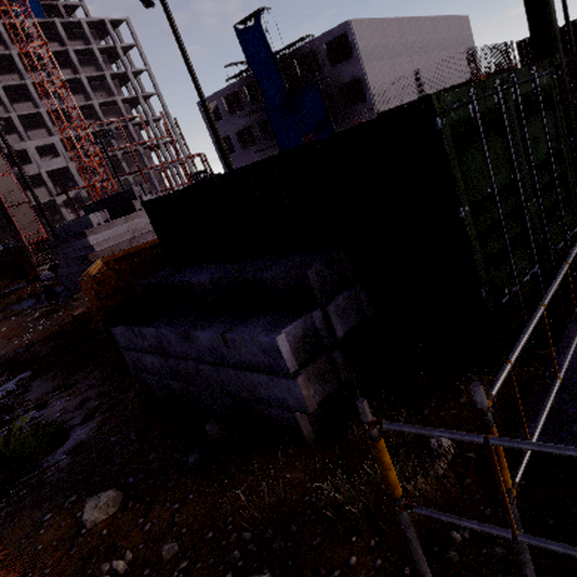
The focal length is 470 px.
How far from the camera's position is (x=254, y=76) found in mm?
49372

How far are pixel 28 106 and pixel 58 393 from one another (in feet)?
266

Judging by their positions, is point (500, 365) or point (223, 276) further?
point (223, 276)

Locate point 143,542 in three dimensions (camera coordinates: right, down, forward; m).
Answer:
(-1.17, 2.13, 4.20)

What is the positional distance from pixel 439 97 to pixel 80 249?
64.8ft

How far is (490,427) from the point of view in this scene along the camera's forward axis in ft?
6.42

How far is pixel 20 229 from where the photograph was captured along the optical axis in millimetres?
71377

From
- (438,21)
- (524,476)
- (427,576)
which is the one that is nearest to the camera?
(427,576)

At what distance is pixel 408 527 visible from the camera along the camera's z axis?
2325 mm

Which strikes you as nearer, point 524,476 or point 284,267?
point 524,476

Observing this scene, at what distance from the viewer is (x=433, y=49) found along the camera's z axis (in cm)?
5254

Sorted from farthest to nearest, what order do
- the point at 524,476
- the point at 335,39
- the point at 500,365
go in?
1. the point at 335,39
2. the point at 500,365
3. the point at 524,476

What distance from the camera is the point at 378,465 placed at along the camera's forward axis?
7.31ft

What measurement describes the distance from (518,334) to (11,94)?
3448 inches

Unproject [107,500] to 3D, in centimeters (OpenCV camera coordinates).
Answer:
(-164, 199, 475)

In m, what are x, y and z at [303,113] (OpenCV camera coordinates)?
(1.91, -17.49, 47.63)

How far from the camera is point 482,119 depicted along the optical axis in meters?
3.98

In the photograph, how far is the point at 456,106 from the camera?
12.2ft

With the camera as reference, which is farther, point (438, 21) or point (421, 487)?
point (438, 21)

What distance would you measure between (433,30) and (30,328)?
2110 inches

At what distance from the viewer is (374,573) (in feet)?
9.66

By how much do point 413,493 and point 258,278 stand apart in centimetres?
273

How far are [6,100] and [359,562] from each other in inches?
3270
